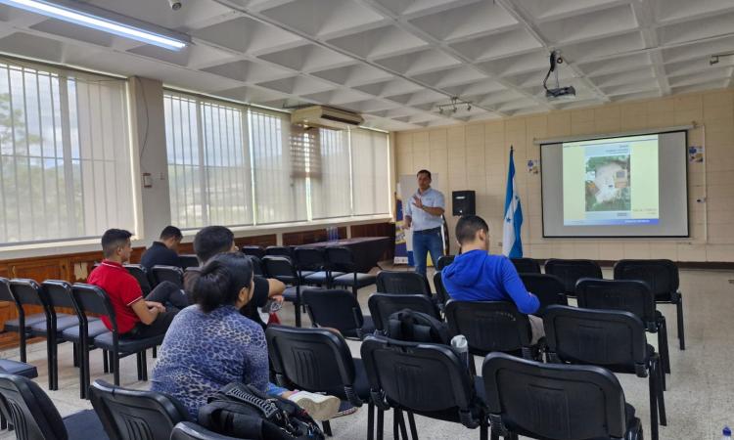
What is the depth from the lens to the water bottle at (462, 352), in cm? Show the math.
Opposite edges: (451, 339), (469, 365)
Physical span across the line of sight ≈ 13.3 cm
Span in pixels = √((469 - 451)² + (365 - 339)²) = 32 px
Focal length ≈ 480 px
Depth = focal length · physical span / span in pixels = 480 · 13.3 / 32 = 199.5 cm
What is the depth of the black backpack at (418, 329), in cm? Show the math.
Opposite edges: (386, 327), (451, 336)
Physical span across the line of sight ≈ 28.9 cm
Span in pixels = √((451 - 386)² + (336 - 327)²) = 66 px
Depth = focal length · physical span / span in pixels = 480 · 28.9 / 66 = 210.2 cm
